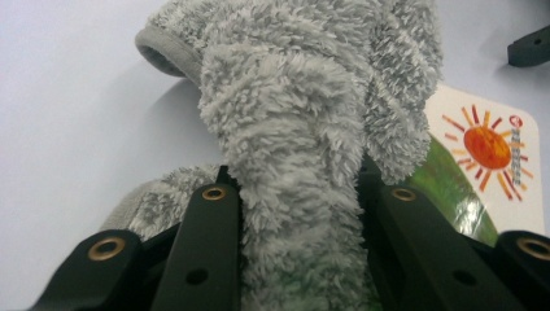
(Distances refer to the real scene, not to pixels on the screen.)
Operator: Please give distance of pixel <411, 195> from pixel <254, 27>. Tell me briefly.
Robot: The 3D distance between pixel <411, 195> and pixel <254, 27> comes to 6.6 centimeters.
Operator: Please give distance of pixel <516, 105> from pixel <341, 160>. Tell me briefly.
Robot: The 3D distance between pixel <516, 105> and pixel <341, 160> comes to 14.8 centimeters.
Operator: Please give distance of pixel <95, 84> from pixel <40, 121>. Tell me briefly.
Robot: The 3D distance between pixel <95, 84> and pixel <40, 121> comes to 3.1 centimeters.
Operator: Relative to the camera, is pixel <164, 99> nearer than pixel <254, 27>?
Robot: No
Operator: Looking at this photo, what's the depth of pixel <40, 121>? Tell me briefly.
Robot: The range from the camera to pixel <40, 121> is 13.8 centimeters.
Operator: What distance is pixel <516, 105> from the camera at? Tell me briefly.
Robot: The distance between the lens and pixel <516, 105> is 15.9 centimeters.
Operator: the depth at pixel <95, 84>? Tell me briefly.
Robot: The camera sees pixel <95, 84> at a depth of 14.8 centimeters.
